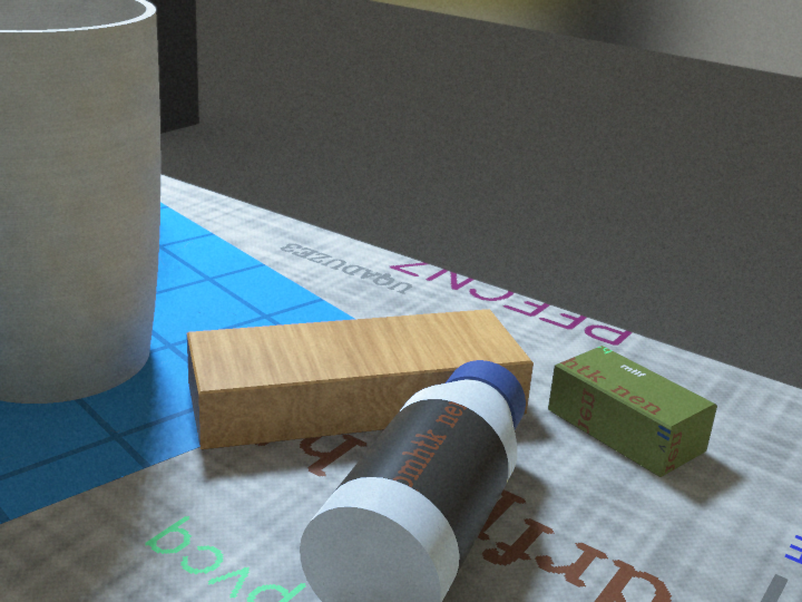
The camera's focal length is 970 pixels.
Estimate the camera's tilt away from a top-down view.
64°.
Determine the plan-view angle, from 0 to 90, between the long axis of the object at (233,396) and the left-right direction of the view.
16°.
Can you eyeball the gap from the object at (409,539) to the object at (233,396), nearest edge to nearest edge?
0.7 cm.
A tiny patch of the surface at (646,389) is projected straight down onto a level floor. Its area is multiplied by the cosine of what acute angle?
0°.
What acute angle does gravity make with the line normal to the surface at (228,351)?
0°.
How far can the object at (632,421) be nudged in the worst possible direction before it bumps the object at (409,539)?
3.3 cm.
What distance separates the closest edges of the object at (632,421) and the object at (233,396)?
1.0 cm.
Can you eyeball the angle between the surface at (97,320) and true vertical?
7°.
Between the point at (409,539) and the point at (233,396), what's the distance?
11.1 cm.
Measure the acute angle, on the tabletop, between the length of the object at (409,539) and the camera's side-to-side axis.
67°.
